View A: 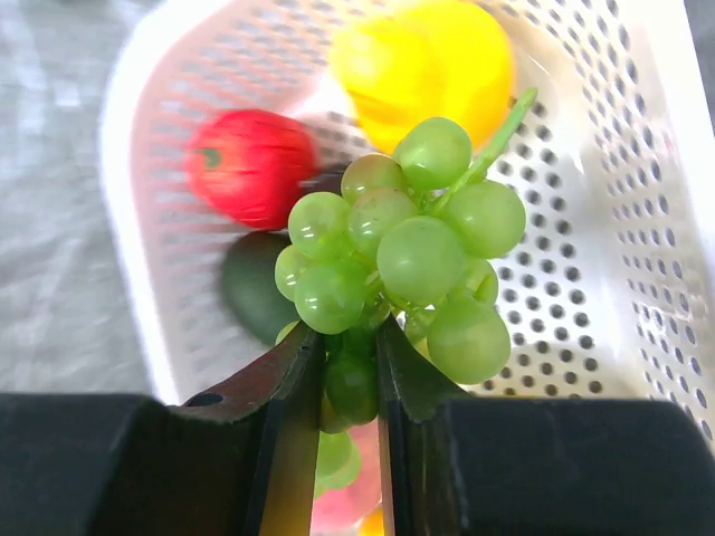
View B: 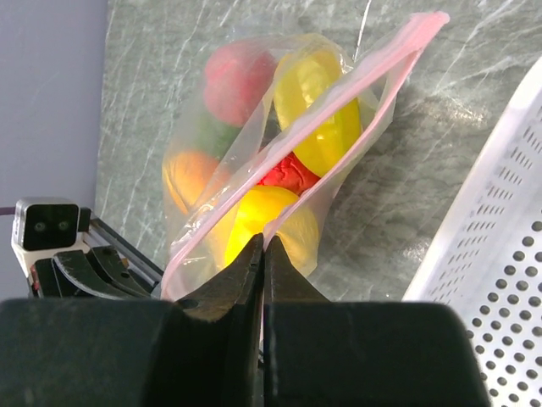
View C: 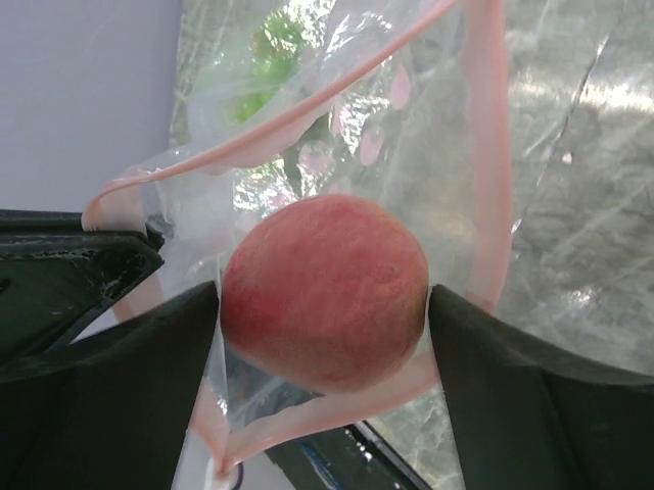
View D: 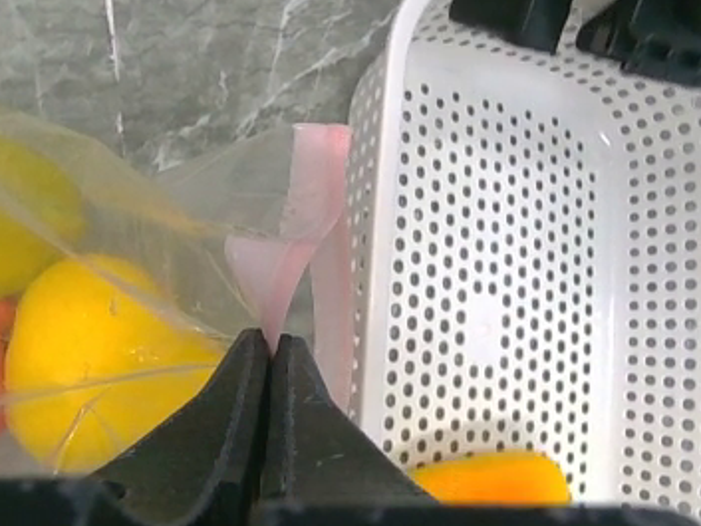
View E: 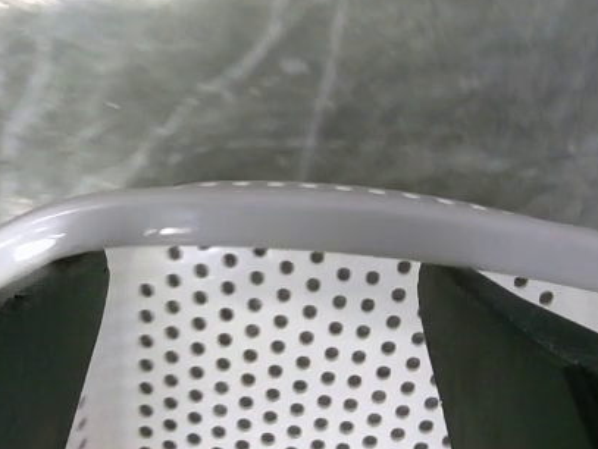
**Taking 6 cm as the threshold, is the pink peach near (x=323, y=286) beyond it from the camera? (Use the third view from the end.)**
yes

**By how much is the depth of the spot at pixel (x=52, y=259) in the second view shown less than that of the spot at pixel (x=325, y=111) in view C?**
6.7 cm

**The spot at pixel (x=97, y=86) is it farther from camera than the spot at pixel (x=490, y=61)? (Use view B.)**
yes

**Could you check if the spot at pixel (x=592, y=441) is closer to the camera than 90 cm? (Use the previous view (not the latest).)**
yes

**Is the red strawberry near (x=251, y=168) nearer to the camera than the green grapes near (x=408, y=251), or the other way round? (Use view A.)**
the green grapes

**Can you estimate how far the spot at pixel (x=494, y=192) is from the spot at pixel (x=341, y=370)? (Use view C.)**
17.0 cm

